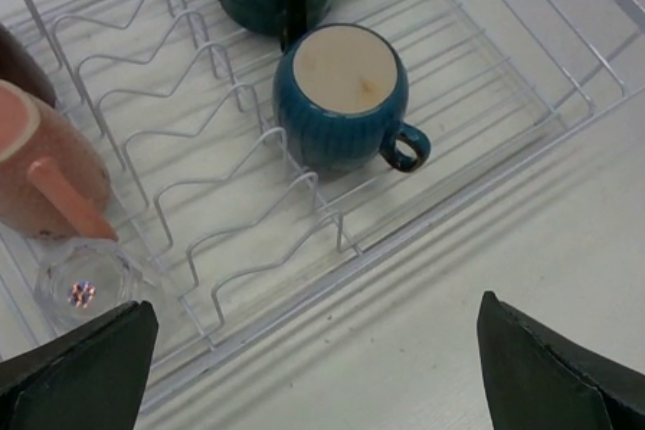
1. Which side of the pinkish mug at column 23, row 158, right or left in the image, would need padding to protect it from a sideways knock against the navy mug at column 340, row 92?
right
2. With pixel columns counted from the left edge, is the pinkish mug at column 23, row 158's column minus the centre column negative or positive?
negative
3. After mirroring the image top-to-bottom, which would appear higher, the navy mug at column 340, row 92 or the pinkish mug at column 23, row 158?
the pinkish mug
